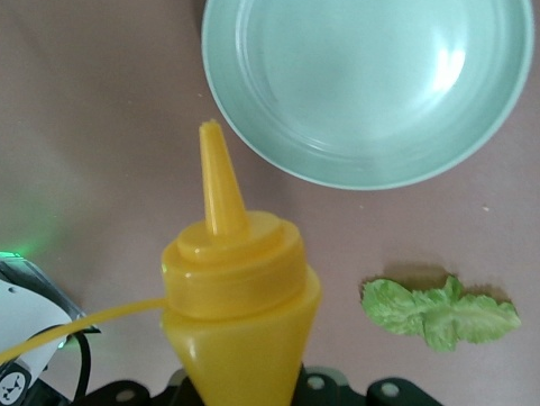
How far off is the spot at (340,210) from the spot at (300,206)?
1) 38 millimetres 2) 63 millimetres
1
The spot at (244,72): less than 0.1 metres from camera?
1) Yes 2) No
2
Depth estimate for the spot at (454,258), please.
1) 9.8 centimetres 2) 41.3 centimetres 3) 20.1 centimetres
2
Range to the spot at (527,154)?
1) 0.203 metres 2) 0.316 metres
2
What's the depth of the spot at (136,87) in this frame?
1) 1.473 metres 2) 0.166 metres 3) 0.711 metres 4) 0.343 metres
4
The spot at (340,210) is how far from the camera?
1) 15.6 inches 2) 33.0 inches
1
